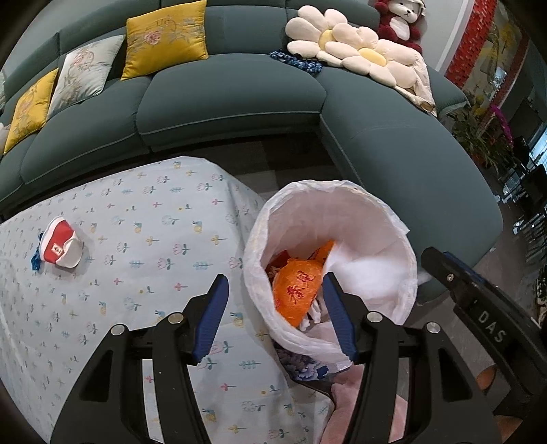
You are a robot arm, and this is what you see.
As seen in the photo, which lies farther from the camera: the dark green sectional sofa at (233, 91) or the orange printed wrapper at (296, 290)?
The dark green sectional sofa
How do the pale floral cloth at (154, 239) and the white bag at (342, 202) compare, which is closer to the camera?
The pale floral cloth
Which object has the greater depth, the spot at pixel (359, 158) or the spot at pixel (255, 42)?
The spot at pixel (255, 42)
